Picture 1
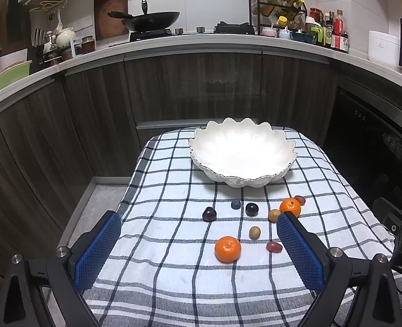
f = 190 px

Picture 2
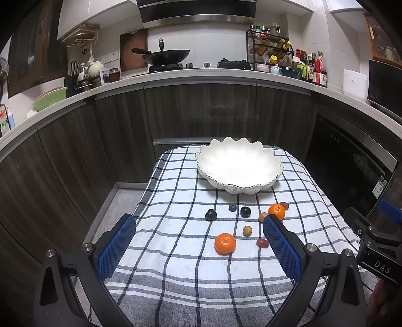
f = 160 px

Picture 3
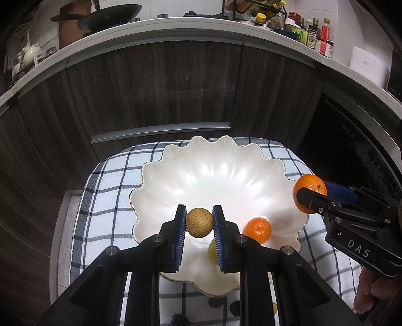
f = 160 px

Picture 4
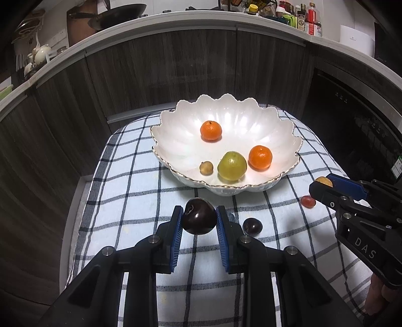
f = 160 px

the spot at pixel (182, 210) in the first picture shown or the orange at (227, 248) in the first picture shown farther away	spot at pixel (182, 210) in the first picture shown
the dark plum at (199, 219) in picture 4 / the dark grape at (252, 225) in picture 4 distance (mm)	117
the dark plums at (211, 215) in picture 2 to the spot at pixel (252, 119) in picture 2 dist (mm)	626
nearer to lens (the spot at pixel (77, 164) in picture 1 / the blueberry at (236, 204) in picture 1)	blueberry at (236, 204) in picture 1
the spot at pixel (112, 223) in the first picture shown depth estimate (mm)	94
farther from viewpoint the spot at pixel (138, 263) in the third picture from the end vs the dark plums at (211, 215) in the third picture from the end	dark plums at (211, 215) in the third picture from the end
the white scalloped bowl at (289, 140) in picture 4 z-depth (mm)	267
